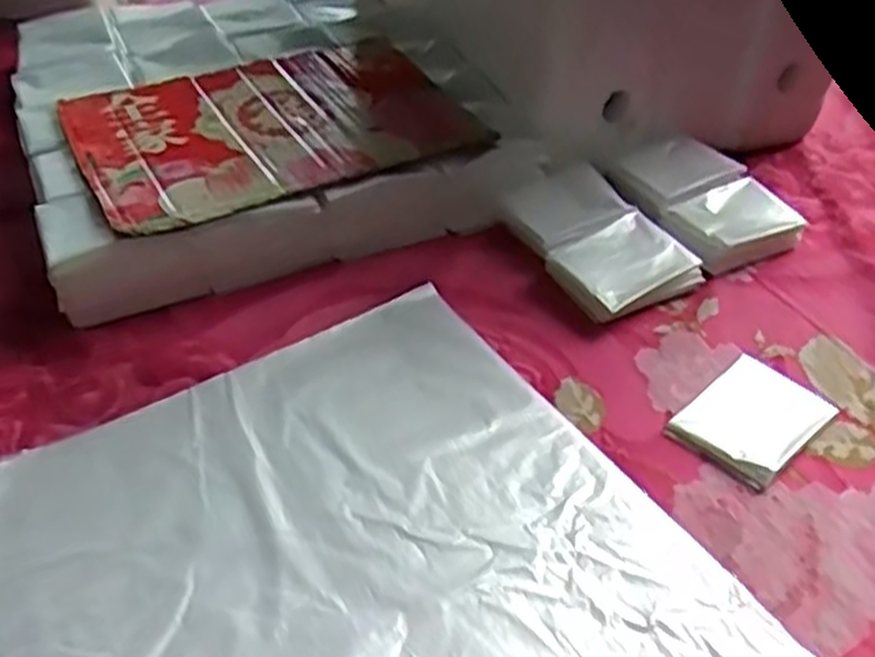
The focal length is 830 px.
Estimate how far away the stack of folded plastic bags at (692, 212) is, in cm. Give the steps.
Opposite edges: (602, 167), (805, 226)
True size ≈ 16.0 cm
Size in the image = √((805 − 602)² + (226 − 167)²) = 211 px
Distance from the camera = focal length × true size / size in the image = 830 × 16.0 / 211 = 62.9 cm
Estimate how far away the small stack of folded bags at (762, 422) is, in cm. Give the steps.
Opposite edges: (665, 432), (838, 410)
True size ≈ 10.2 cm
Size in the image = √((838 − 665)² + (432 − 410)²) = 174 px
Distance from the camera = focal length × true size / size in the image = 830 × 10.2 / 174 = 48.7 cm
